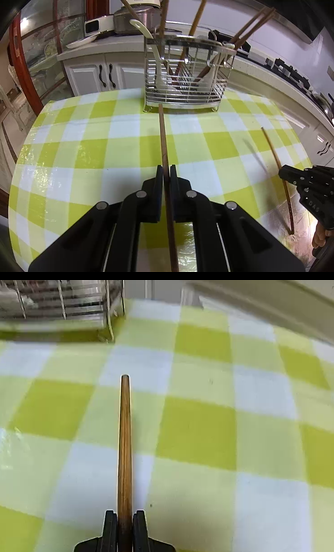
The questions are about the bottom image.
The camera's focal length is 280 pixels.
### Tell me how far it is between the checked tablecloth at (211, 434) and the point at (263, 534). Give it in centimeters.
~7.8 cm

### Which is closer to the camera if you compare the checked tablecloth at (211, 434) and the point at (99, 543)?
The point at (99, 543)

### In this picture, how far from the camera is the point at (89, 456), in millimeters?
~175 mm

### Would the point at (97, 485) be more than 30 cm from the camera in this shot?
Nope

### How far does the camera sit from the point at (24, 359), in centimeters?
~23.6 cm

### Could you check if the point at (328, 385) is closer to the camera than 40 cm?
Yep

